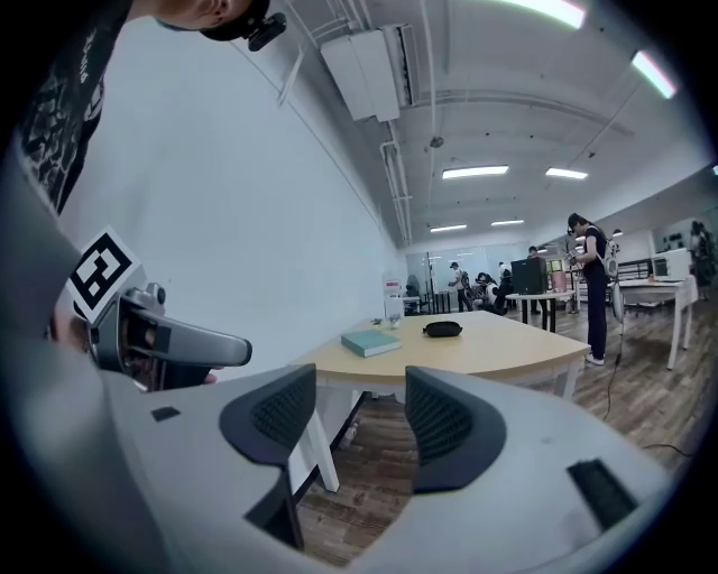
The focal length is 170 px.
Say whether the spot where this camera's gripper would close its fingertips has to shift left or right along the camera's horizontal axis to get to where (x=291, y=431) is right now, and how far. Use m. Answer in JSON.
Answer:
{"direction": "left", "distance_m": 0.026}

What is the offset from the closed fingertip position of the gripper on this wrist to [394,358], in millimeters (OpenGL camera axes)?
(125, -205, -437)

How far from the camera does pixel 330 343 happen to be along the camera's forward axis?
0.787m

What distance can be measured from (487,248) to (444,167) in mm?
2961

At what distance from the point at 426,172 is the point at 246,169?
13.173ft

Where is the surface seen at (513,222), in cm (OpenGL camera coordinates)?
(505.9, 199.2, -426.6)

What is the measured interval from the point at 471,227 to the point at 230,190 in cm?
620.6

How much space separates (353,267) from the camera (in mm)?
1527

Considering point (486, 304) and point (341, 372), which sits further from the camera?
point (486, 304)

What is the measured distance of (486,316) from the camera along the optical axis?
37.99 inches

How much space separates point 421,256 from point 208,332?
223.77 inches

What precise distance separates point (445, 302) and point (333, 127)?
510.9cm

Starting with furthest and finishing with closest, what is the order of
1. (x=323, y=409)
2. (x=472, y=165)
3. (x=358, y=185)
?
(x=472, y=165) > (x=358, y=185) > (x=323, y=409)

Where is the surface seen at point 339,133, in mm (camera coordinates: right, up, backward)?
(-234, 1707, -1560)

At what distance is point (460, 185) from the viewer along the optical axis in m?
3.739

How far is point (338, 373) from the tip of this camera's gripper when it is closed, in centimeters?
43.6

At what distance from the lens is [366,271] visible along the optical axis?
75.83 inches

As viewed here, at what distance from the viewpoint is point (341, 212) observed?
1.389 meters

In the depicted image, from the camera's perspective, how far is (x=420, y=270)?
207.24 inches

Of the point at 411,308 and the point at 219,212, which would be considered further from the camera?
the point at 411,308

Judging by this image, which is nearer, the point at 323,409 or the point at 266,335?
the point at 266,335

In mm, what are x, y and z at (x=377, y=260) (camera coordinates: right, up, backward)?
(272, 342, -2578)

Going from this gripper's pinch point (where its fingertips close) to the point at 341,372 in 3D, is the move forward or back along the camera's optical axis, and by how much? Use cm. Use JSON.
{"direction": "forward", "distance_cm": 36.4}

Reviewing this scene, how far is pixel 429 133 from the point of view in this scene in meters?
2.249

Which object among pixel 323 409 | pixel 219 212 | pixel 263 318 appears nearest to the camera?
pixel 219 212

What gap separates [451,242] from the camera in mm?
5005

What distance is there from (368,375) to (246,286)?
474mm
